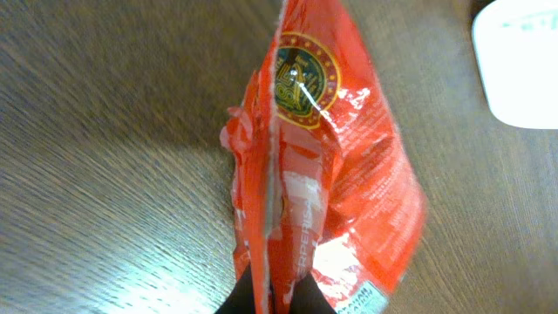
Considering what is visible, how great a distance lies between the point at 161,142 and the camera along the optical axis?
4.03 inches

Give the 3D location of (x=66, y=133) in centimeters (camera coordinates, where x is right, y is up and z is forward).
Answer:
(-6.7, 0.7, 8.9)

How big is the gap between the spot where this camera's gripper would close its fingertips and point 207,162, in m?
0.045

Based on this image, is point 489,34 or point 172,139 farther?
point 489,34

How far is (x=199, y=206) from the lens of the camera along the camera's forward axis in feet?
0.376

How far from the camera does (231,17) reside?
0.103 meters

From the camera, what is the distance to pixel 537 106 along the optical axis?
0.166 meters

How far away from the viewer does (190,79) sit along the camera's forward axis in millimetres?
102

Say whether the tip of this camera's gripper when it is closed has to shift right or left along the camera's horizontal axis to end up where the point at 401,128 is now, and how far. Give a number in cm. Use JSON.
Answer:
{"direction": "right", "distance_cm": 6.9}

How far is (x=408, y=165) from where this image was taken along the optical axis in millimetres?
163

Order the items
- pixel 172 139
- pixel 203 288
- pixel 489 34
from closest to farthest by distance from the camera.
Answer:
pixel 172 139
pixel 203 288
pixel 489 34

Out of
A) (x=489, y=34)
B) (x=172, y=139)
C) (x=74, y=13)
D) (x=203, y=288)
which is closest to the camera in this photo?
(x=74, y=13)

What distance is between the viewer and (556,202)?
280 mm

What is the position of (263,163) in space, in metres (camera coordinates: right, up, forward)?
(-0.004, -0.002, 0.087)

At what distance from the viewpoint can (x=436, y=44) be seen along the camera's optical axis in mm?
152

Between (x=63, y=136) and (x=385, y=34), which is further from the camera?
(x=385, y=34)

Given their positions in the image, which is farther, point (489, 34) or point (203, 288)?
point (489, 34)

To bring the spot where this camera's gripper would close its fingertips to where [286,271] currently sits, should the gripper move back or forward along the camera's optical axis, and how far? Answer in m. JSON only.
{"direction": "back", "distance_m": 0.022}

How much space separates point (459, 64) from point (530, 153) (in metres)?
0.133

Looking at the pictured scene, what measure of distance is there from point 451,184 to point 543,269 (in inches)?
9.28

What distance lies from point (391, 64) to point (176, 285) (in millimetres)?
144

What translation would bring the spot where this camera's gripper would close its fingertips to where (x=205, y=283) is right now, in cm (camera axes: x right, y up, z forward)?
(-3.1, -2.1, 3.0)

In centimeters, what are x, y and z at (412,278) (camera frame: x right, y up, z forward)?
(9.5, -8.6, 19.7)

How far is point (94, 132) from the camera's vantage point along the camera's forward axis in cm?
9.2

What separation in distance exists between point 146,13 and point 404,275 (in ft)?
0.674
